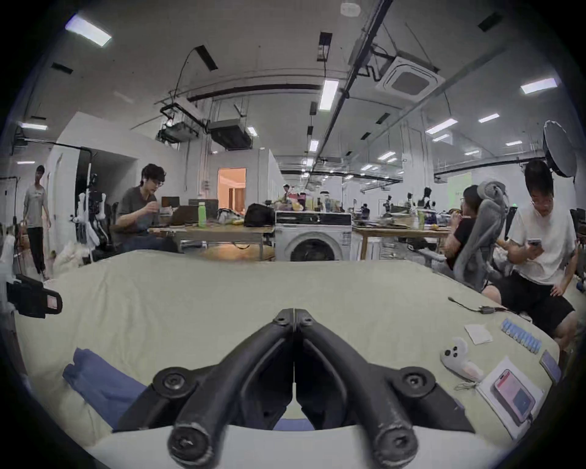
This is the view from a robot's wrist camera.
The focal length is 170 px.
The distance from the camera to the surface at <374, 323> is 39 cm.
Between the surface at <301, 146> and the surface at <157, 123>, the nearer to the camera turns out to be the surface at <157, 123>.
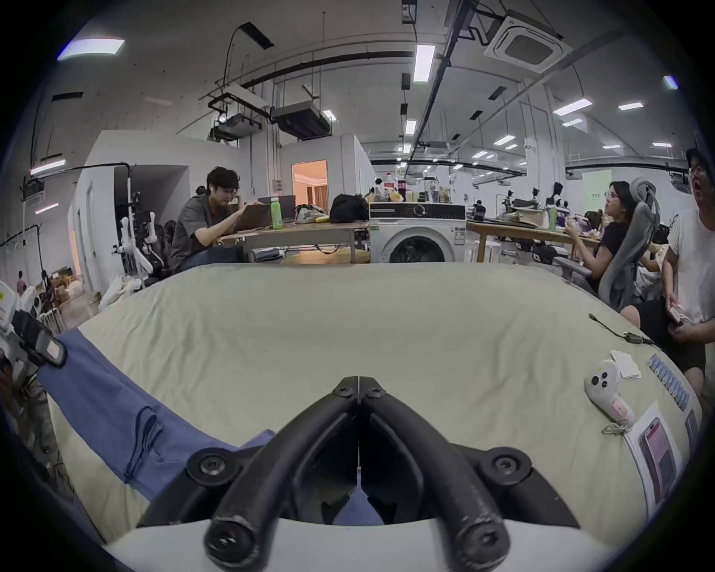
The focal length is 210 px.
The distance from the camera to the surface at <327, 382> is 28 cm.
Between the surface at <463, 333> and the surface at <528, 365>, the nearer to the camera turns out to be the surface at <528, 365>.
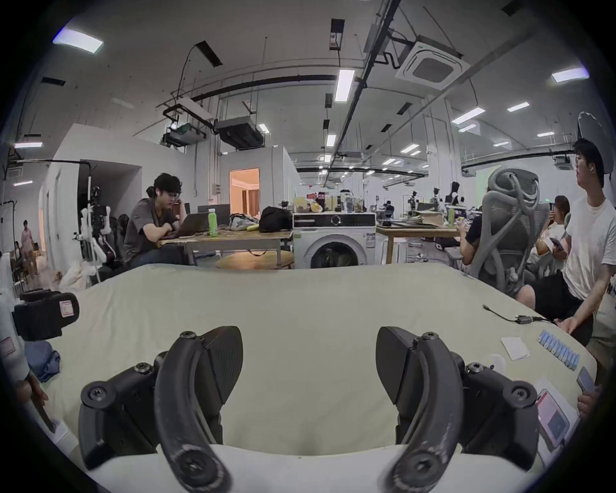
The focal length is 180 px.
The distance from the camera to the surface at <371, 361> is 32 cm.
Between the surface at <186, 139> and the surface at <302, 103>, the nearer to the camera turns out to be the surface at <186, 139>.
